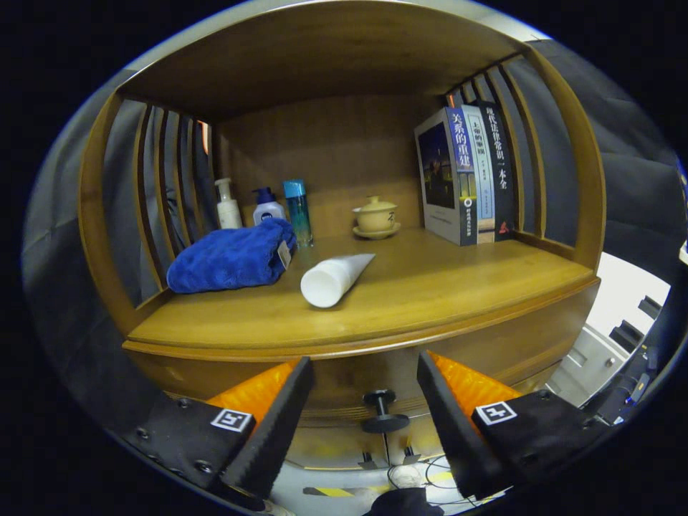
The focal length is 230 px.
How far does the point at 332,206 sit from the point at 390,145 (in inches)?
8.03

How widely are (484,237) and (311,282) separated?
11.17 inches

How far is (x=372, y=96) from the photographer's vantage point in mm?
418

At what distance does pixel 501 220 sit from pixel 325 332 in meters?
0.329

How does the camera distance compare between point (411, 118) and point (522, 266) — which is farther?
point (411, 118)

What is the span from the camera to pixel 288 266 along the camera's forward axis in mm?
351

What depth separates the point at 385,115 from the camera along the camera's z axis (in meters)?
0.435

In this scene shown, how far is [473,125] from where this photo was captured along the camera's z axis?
0.263 m

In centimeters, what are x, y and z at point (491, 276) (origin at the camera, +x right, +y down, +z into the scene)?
(15.7, 2.1, 21.5)

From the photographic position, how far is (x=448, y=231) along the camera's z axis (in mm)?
364

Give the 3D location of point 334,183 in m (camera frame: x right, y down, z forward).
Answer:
(-0.023, -0.185, 0.488)

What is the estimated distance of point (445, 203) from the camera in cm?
35.4

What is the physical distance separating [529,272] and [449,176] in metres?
0.205

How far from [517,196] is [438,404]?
1.205ft

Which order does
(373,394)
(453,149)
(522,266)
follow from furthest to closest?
1. (453,149)
2. (522,266)
3. (373,394)

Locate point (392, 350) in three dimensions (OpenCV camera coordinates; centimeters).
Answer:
(3.2, 7.3, 14.6)

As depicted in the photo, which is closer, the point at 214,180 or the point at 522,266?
the point at 522,266

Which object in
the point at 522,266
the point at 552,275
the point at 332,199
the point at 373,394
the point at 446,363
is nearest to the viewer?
the point at 446,363

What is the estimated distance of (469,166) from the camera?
284mm

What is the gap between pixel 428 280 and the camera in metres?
0.234

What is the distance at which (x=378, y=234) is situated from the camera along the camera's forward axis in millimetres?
424

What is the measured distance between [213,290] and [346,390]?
0.235m

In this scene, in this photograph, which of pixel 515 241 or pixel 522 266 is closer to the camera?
pixel 522 266
